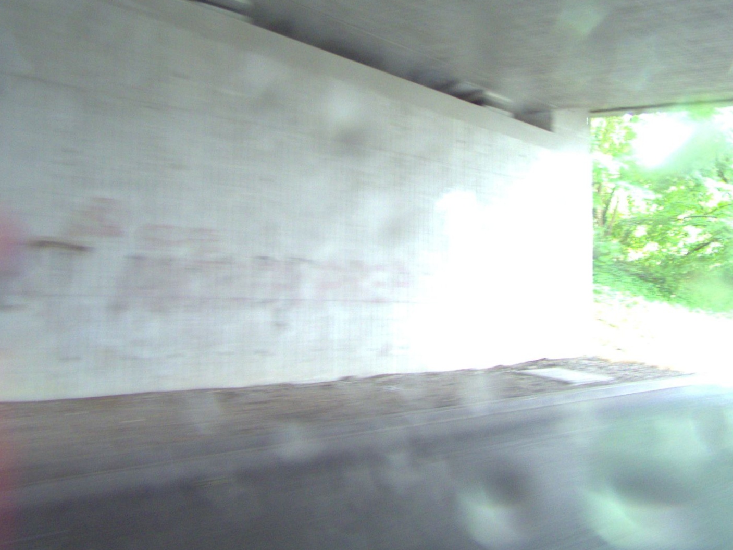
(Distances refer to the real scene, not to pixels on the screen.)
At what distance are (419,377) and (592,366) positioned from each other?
138 inches

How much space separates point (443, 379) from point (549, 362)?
9.44 ft

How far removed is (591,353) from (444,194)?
4.70 meters

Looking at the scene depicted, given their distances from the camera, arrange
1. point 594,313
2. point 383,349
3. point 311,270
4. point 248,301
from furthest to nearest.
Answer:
point 594,313, point 383,349, point 311,270, point 248,301

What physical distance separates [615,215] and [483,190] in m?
13.3

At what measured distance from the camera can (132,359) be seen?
6295mm

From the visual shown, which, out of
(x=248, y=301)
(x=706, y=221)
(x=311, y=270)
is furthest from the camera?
(x=706, y=221)

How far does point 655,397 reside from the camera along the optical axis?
7390 mm

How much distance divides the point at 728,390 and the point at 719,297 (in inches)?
443

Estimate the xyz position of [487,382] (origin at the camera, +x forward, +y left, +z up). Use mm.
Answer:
(7634, -1772, -1532)

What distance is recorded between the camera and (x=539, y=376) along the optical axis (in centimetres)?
817

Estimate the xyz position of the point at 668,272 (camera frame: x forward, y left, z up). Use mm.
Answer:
(18337, -10448, 61)

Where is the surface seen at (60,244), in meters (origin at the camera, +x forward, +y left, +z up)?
(1.73, 1.06, 0.10)

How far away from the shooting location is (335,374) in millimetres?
7960

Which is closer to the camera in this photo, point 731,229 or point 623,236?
point 731,229

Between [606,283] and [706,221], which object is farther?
[706,221]

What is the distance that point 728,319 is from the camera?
1570 centimetres

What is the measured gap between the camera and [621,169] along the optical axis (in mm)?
14766

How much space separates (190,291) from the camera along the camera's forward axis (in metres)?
6.72

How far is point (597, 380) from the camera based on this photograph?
25.9 ft

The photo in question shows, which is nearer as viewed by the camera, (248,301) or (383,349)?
(248,301)

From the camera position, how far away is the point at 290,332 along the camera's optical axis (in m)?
7.55

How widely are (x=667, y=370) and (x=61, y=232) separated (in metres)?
9.54
